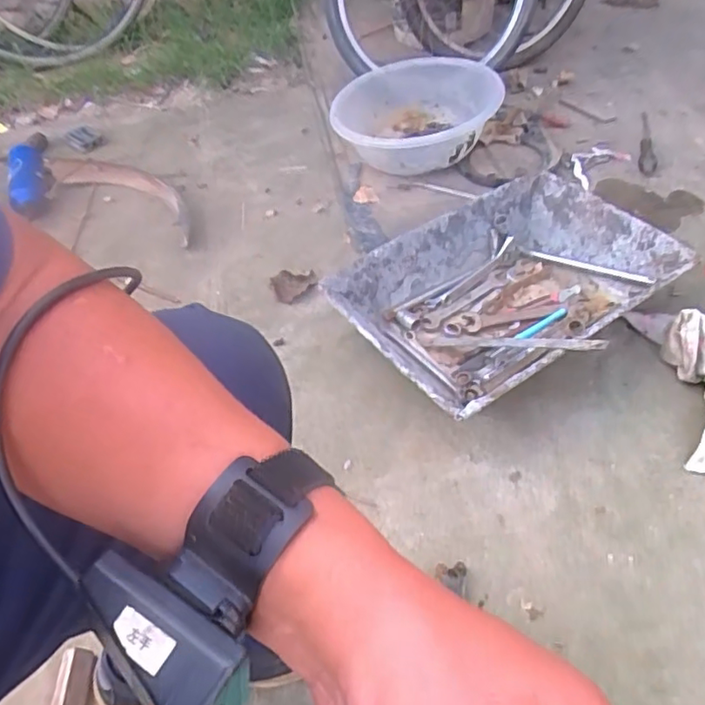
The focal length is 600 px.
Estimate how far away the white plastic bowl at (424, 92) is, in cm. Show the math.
Edge pixels: (333, 130), (505, 87)
Real size ≈ 36.9 cm
Size in the image = √((505 - 333)² + (130 - 87)²) = 177 px
Distance = focal length · real size / size in the image = 600 · 36.9 / 177 = 125.1 cm
